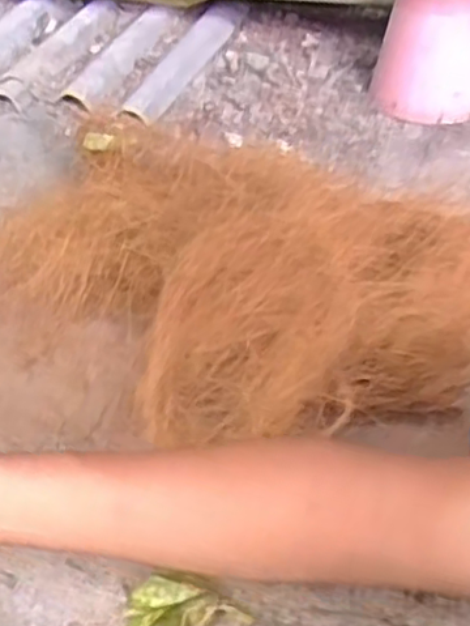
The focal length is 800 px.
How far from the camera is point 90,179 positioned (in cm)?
73.2

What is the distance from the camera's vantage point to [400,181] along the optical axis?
34.30 inches

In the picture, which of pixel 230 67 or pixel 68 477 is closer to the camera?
pixel 68 477

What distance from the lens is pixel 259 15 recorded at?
1.092 meters

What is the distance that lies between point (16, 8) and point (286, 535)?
87.9 centimetres

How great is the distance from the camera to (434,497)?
365 mm

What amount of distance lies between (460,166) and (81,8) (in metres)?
0.530

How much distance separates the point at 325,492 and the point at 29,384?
0.291m

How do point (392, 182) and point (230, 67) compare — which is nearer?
point (392, 182)

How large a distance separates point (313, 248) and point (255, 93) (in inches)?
19.74

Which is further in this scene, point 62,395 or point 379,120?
point 379,120

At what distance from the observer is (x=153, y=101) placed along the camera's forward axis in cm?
94.6

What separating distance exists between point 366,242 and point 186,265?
0.451ft

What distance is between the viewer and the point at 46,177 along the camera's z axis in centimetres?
84.9

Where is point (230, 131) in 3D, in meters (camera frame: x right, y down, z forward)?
(-0.006, -0.207, 0.929)

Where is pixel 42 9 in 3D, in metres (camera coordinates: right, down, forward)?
(-0.251, -0.391, 1.051)

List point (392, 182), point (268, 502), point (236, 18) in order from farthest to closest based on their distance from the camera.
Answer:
point (236, 18) > point (392, 182) > point (268, 502)

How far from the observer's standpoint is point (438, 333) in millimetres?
560

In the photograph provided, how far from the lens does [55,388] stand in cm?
59.1

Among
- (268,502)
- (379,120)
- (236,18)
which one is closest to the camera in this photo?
(268,502)

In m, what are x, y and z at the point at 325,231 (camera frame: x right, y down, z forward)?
(0.063, -0.056, 0.566)

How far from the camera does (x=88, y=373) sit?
60.9 cm

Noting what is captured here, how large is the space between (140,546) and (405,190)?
0.562m
